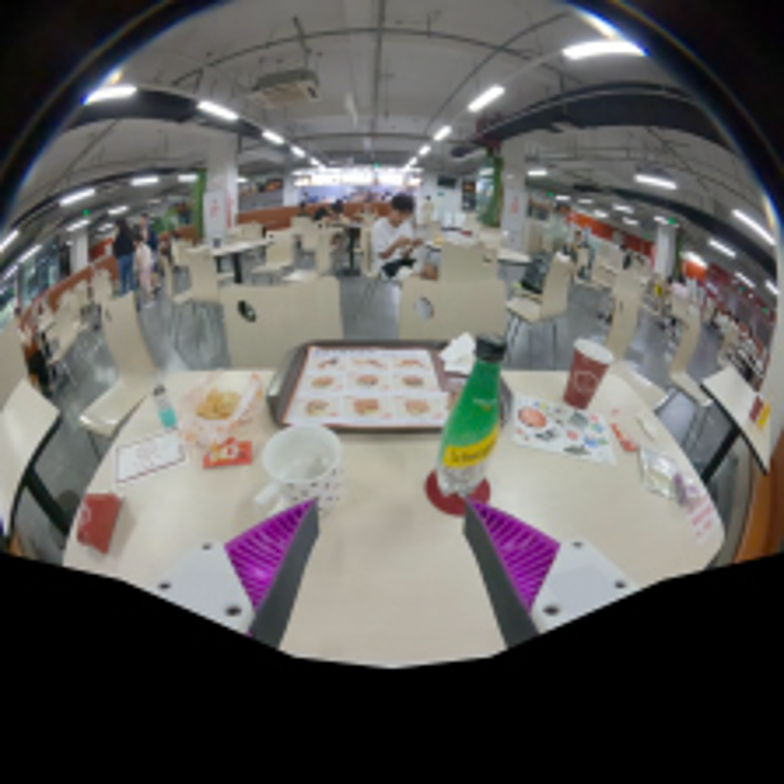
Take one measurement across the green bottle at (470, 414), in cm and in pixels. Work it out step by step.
True span ≈ 4.5 cm
Endpoints: (451, 408), (498, 424)
Span in the image = √((498 − 451)² + (424 − 408)²) = 50 px
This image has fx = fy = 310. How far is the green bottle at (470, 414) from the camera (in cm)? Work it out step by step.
Distance = focal length × true span / span in the image = 310 × 4.5 / 50 = 27.9 cm
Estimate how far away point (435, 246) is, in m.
2.04
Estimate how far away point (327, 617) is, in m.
0.24
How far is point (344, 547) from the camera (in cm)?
31.1
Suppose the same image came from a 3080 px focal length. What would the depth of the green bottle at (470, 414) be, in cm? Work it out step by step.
Distance = focal length × true span / span in the image = 3080 × 4.5 / 50 = 277.2 cm
